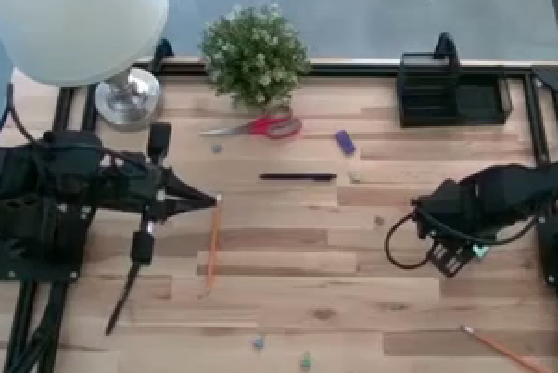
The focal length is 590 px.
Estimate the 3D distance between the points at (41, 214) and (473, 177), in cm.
65.0
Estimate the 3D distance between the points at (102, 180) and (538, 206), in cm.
56.4
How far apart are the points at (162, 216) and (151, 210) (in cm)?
1.6
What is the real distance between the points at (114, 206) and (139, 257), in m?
0.078
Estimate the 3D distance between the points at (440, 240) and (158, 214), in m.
0.441
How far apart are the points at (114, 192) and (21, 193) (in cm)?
10.8
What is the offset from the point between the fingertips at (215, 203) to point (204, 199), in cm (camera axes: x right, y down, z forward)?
-1.4, -0.6, -1.1
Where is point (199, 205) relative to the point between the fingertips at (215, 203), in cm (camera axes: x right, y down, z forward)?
-2.0, 0.1, -1.6
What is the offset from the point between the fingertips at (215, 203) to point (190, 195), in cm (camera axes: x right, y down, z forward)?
-3.3, -1.1, -1.4
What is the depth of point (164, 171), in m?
0.800
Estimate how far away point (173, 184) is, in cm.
78.5
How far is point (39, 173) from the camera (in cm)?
72.4
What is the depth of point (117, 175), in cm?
76.2
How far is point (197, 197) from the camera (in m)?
0.804
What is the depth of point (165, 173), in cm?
79.5
